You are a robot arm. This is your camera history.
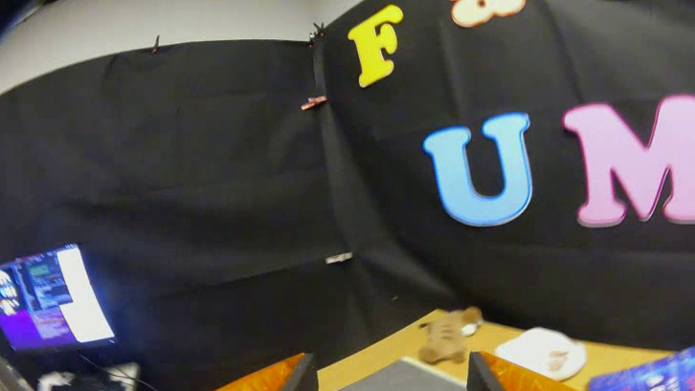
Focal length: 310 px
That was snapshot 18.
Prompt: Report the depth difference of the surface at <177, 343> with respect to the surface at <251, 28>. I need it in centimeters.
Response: -56.3

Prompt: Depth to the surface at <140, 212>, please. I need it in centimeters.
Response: 98.0

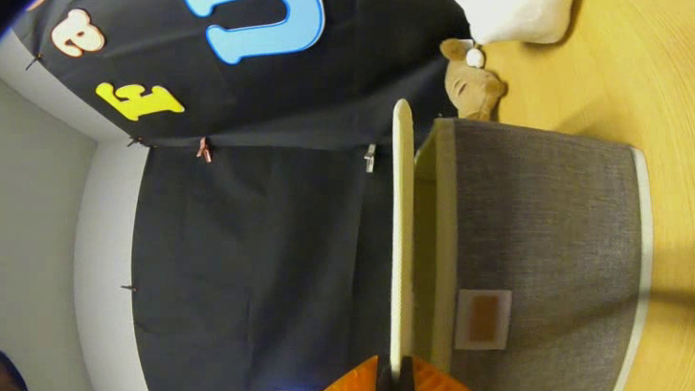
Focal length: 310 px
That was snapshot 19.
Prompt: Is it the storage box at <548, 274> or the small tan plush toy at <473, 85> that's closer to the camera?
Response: storage box

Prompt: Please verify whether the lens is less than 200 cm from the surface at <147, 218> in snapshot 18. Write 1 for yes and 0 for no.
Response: 1

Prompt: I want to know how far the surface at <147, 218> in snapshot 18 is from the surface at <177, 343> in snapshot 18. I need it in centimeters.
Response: 52.8

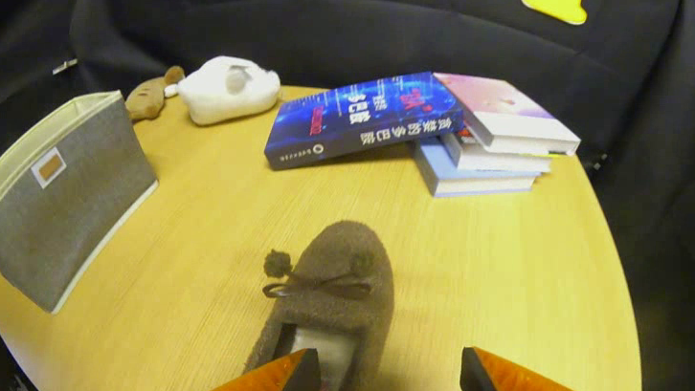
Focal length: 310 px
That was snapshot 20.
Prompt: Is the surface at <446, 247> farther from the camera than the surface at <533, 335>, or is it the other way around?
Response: surface at <446, 247>

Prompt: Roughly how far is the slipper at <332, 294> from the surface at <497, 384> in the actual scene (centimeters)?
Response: 14.0

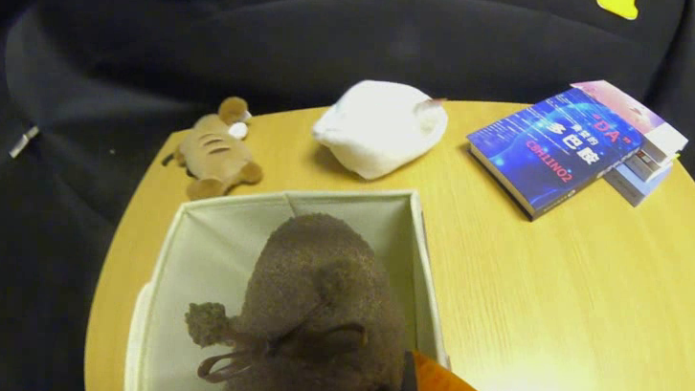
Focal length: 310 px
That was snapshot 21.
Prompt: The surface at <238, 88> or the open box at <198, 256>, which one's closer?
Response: open box at <198, 256>

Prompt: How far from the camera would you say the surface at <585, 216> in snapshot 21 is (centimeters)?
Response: 35.8

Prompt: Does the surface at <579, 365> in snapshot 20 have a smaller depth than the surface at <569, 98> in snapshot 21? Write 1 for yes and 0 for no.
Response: 1

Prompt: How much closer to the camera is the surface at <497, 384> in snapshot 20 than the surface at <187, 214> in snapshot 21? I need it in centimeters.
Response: 14.6

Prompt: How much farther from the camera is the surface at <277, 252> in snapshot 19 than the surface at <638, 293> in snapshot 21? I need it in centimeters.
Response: 89.0

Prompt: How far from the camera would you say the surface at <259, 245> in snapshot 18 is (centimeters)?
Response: 114.1

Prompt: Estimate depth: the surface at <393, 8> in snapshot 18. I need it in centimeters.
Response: 97.3

